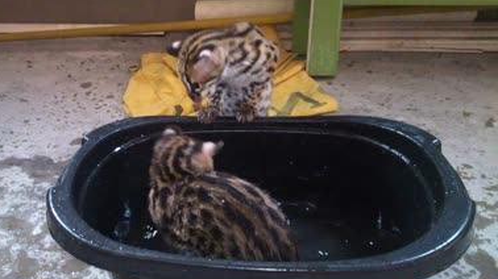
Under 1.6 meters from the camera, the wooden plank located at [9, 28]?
Nope
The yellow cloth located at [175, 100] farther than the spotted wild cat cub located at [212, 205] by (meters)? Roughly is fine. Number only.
0.6
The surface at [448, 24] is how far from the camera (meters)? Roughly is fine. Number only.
1.8
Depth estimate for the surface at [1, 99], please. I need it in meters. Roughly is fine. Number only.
1.7
